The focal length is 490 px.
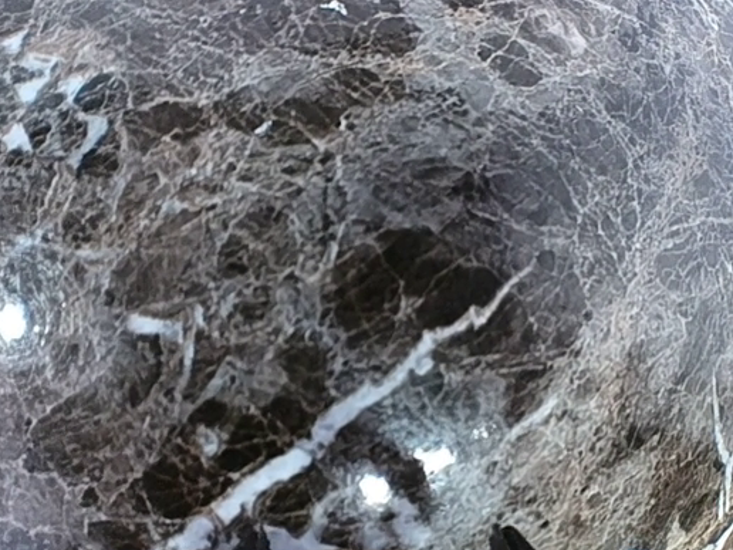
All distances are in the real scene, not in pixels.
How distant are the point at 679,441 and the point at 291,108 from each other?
158mm

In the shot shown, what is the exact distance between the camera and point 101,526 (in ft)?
0.27

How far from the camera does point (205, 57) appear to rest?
0.304ft

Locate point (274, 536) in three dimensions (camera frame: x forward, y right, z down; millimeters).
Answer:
(94, -20, 56)

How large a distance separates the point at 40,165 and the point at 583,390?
14.1 centimetres

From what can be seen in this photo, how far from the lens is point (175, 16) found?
9.1 centimetres

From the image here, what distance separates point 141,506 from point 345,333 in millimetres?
57

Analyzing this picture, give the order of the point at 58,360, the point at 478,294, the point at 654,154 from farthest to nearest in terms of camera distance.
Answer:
the point at 654,154
the point at 478,294
the point at 58,360

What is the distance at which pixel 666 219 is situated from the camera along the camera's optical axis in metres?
0.14

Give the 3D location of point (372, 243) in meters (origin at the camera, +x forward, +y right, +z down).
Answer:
(0.103, 0.001, -0.007)

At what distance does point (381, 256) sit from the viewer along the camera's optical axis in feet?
0.34

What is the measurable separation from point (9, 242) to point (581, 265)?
0.14 meters

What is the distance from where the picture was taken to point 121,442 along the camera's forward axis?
85 millimetres

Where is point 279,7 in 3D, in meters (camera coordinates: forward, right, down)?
(0.098, -0.020, -0.060)

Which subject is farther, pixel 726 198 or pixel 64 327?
pixel 726 198

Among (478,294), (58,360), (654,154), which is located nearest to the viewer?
(58,360)

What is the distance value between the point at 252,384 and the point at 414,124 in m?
0.07

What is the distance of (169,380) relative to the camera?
8.9 centimetres

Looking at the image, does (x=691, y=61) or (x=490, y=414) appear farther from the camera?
(x=691, y=61)

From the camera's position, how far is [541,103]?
0.392ft

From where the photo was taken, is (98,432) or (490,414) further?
(490,414)

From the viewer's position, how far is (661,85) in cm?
13.8

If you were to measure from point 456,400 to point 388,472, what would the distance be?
2.3 centimetres
